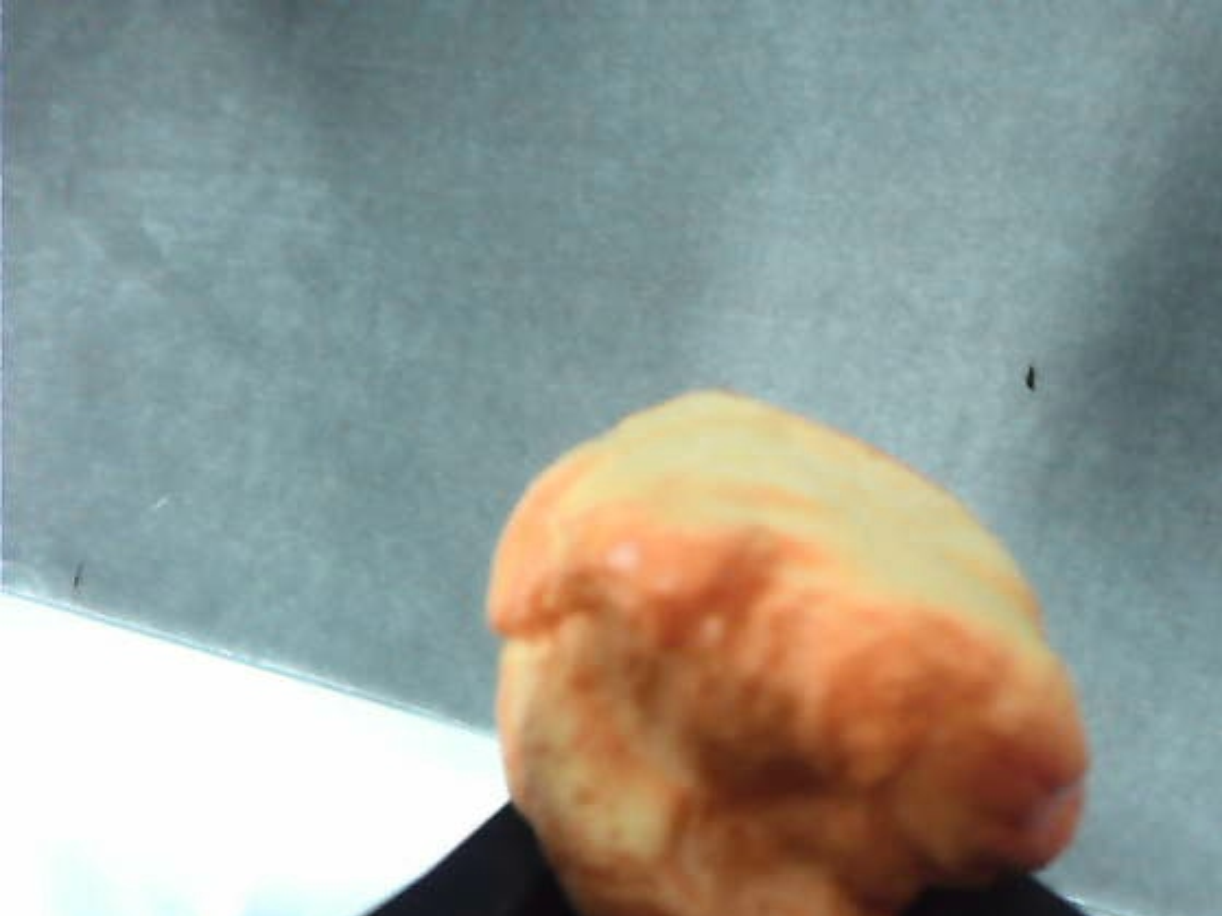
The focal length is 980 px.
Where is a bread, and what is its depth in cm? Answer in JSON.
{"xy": [779, 700], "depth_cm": 7.3}
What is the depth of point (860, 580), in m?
0.08
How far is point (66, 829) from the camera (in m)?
0.39
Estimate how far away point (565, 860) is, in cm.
8.1
